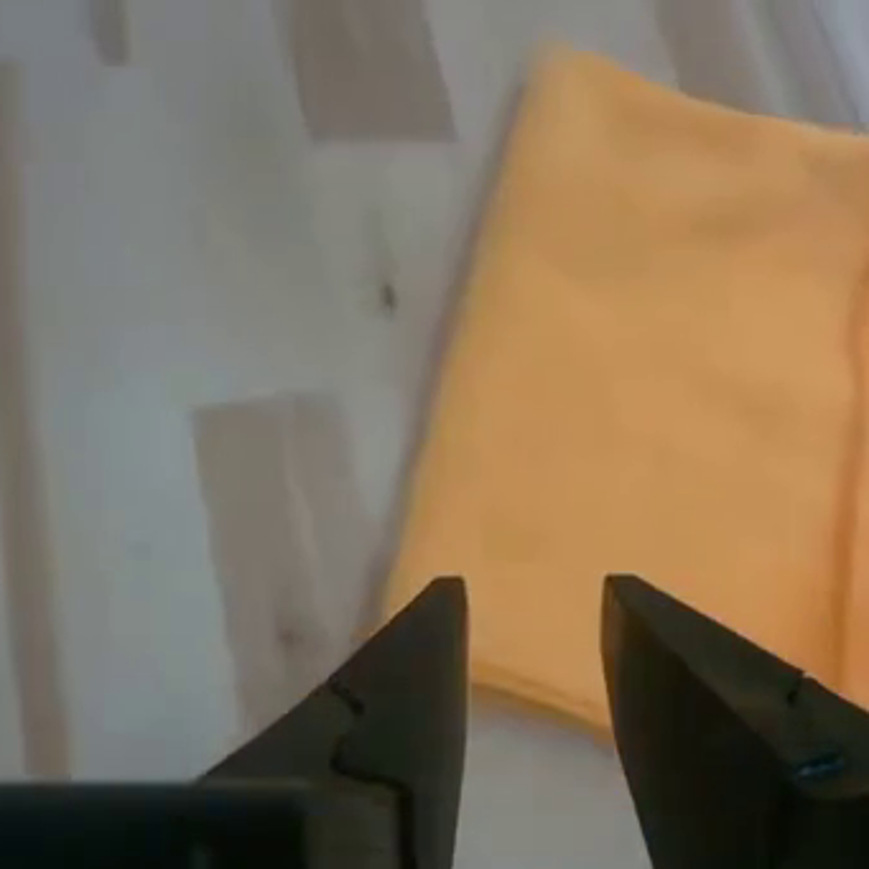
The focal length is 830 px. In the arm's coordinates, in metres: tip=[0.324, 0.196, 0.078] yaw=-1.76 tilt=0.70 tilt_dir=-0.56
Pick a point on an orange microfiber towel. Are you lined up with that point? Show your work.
Orange microfiber towel: pixel (691, 424)
Where the gripper would land if lowered straight down: (379, 646)
Gap right in the picture ≈ 0.089 m
Gap up in the picture ≈ 0.065 m
Picture right, in the arm's axes = (cos(yaw), sin(yaw)) = (cos(-1.76), sin(-1.76)) = (-0.188, -0.982)
Picture up, in the arm's axes = (-sin(yaw), cos(yaw)) = (0.982, -0.188)
Move = gap right · picture right + gap up · picture up = 0.089 · (-0.188, -0.982) + 0.065 · (0.982, -0.188) = (0.047, -0.100) m
Goal = tip + move = (0.324, 0.196) + (0.047, -0.100) = (0.371, 0.096) m
Length of the move = √(0.047² + (-0.100)²) = 0.110 m
Lined up (within 0.02 m)? 0.110 ≥ 0.02, so no
